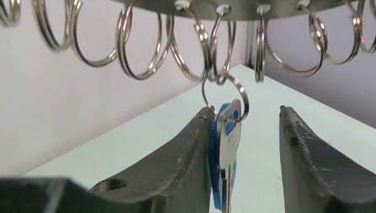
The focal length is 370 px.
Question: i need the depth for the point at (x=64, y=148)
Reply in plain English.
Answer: About 27.5 inches from the camera.

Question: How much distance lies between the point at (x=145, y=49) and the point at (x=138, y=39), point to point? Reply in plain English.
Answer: Around 1.1 inches, point to point.

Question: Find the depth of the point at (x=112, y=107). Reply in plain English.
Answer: Looks like 28.7 inches.

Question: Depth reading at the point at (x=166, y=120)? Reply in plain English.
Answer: Depth: 29.7 inches.

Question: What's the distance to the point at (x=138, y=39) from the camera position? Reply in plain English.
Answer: Roughly 27.5 inches.

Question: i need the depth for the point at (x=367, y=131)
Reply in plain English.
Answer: 27.6 inches or so.

